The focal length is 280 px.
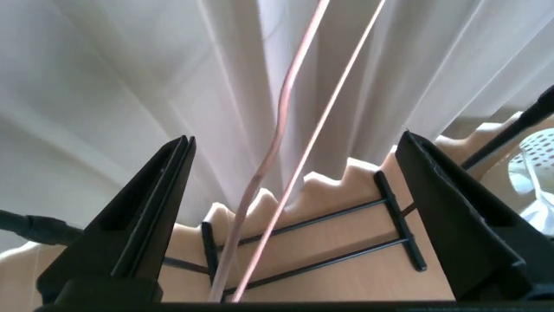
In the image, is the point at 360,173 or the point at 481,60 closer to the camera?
the point at 481,60

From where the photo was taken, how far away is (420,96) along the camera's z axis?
77.6 cm

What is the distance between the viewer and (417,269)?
1051 mm

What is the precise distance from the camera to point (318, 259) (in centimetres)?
109.8

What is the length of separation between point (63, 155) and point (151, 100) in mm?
274

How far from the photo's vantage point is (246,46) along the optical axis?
47.3cm

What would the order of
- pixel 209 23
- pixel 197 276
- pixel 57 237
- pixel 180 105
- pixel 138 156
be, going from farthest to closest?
pixel 197 276, pixel 138 156, pixel 180 105, pixel 209 23, pixel 57 237

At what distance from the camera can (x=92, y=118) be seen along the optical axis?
568mm

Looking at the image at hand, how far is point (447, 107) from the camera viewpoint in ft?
3.124

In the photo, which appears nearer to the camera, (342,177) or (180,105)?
(180,105)

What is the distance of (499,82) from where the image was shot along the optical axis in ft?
2.985

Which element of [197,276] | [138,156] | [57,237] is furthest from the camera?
[197,276]

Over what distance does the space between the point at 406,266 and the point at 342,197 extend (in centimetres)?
34.7

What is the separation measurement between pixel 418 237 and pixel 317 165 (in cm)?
48.1

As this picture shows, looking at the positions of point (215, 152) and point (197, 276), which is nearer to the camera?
point (215, 152)

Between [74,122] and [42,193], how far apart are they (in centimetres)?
32.3

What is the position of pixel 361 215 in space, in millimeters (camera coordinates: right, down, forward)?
(346, 246, 1160)

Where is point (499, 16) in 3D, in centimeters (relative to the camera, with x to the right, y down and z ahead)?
(50.6, -31.4, 64.6)

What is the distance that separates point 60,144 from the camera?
0.616 metres

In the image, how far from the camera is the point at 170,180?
214 mm

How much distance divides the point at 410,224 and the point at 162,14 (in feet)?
3.633

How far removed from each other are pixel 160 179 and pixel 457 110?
104.0 centimetres

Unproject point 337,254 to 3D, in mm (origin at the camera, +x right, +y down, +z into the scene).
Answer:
(235, 384, 1100)
